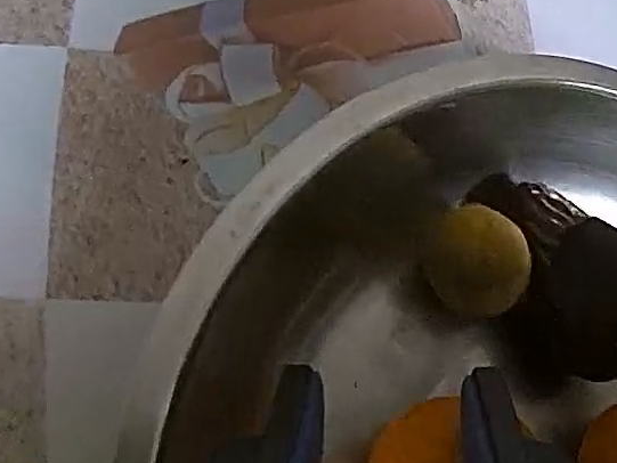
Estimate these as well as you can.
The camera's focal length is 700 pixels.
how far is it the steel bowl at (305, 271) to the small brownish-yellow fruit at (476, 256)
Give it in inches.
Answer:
1.6
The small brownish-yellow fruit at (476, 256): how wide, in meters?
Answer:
0.024
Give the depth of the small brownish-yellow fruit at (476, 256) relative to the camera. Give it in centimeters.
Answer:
15.5
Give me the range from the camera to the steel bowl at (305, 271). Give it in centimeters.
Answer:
14.0
